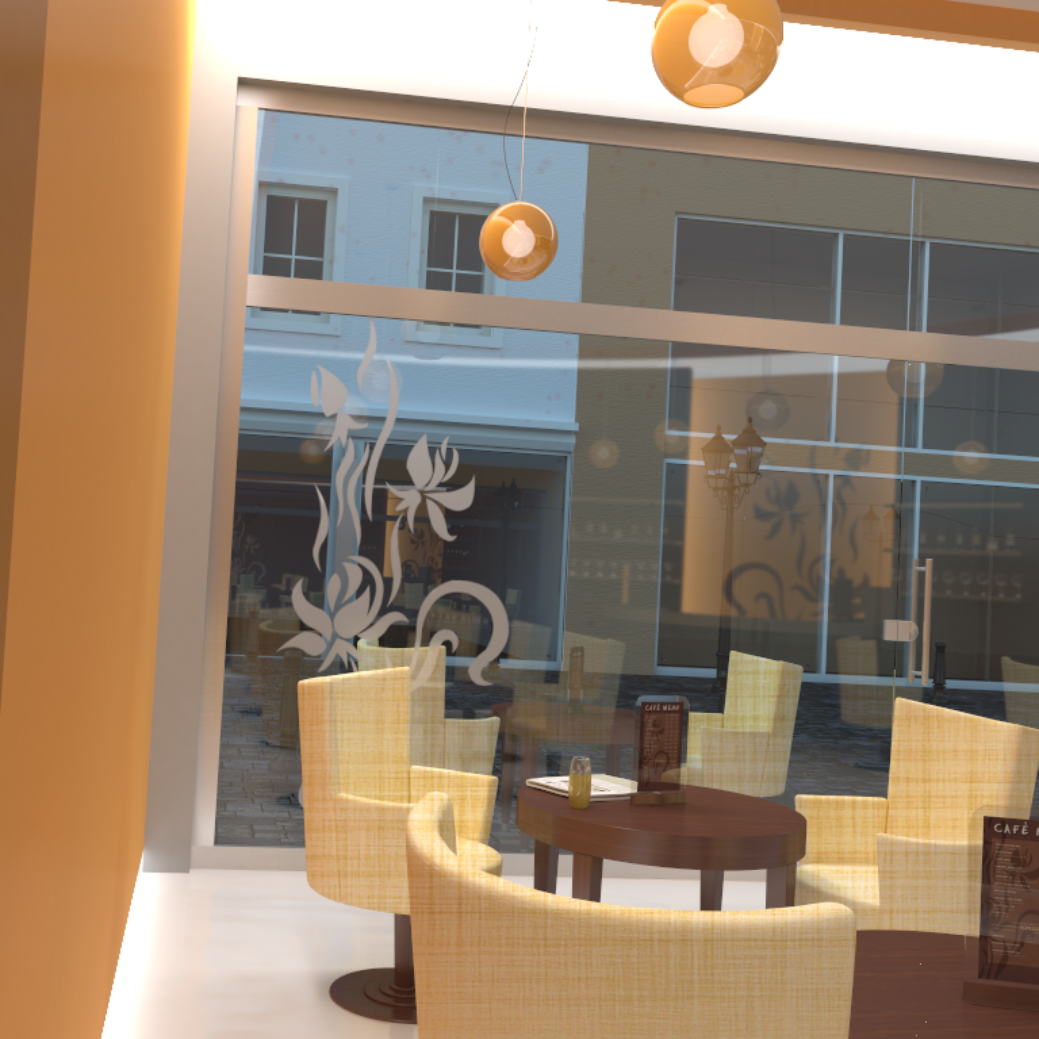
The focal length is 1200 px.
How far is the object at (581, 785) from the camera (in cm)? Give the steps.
Edge pixels: (581, 756), (579, 809)
True size: about 15.9 cm
Size in the image = sqrt((581 - 579)^2 + (809 - 756)^2) = 53 px
Depth = focal length * true size / size in the image = 1200 * 15.9 / 53 = 360.0 cm
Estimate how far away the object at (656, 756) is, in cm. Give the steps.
Edge pixels: (662, 695), (657, 804)
True size: about 34.0 cm
Size in the image = sqrt((662 - 657)^2 + (804 - 695)^2) = 109 px
Depth = focal length * true size / size in the image = 1200 * 34.0 / 109 = 374.3 cm
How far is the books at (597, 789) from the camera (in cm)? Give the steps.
Edge pixels: (526, 785), (630, 781)
True size: about 33.5 cm
Size in the image = sqrt((630 - 526)^2 + (785 - 781)^2) = 104 px
Depth = focal length * true size / size in the image = 1200 * 33.5 / 104 = 386.5 cm
